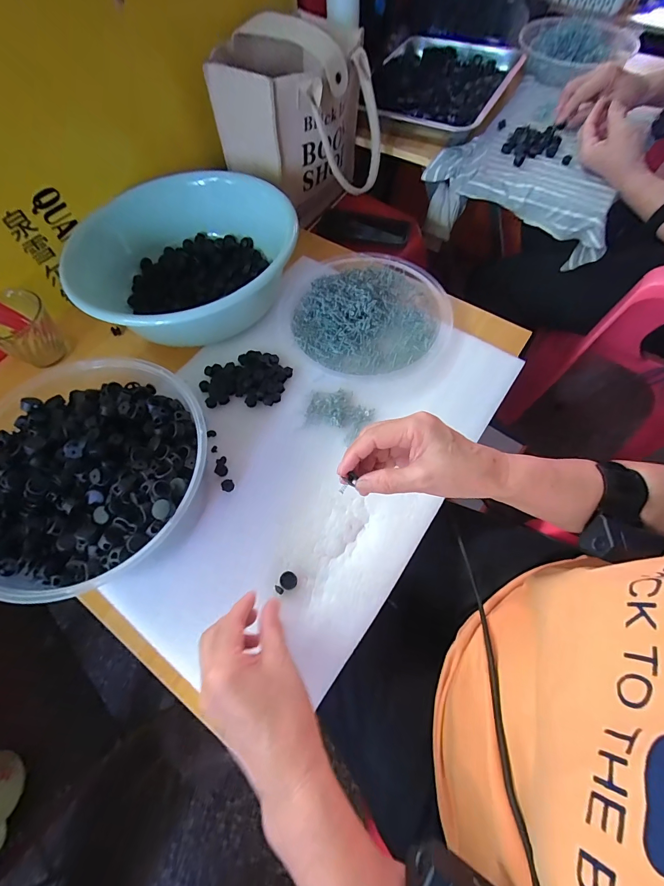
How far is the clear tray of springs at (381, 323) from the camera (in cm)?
53.1
